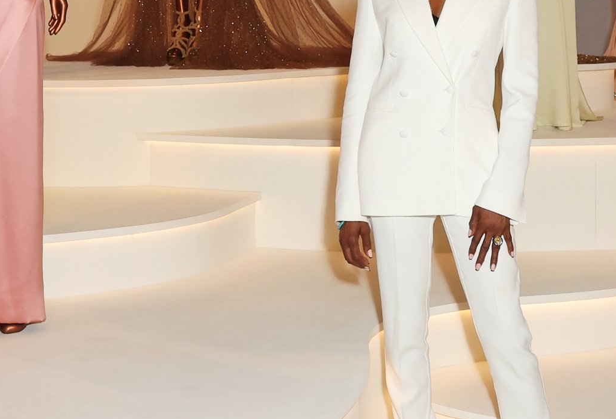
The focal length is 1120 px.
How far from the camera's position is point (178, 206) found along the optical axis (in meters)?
4.04

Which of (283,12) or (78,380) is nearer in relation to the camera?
(78,380)

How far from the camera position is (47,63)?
580 cm

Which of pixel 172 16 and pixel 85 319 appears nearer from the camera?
pixel 85 319

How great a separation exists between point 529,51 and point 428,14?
24 cm

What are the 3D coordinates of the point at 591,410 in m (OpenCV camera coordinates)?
(0.74, 0.52, 2.96)

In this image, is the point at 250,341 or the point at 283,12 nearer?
the point at 250,341

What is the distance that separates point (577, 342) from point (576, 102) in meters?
1.45

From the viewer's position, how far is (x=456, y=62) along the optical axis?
2.45m

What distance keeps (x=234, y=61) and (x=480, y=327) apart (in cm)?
294

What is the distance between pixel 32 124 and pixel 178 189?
138 cm

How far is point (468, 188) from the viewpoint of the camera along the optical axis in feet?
8.06

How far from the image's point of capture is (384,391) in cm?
324

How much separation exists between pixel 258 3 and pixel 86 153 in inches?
54.9

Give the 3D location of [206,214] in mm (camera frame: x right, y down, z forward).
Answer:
(-347, 11, 3899)

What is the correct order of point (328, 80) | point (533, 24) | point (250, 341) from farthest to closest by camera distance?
point (328, 80) > point (250, 341) > point (533, 24)

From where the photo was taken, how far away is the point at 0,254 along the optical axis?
312cm

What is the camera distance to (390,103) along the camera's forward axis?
97.2 inches

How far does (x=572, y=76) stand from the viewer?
15.0 ft

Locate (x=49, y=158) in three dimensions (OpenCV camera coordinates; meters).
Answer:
(-1.03, -0.21, 4.56)

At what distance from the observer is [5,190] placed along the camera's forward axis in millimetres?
3066

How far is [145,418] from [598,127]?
2.69 meters

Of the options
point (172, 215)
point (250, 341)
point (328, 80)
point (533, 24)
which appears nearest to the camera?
point (533, 24)
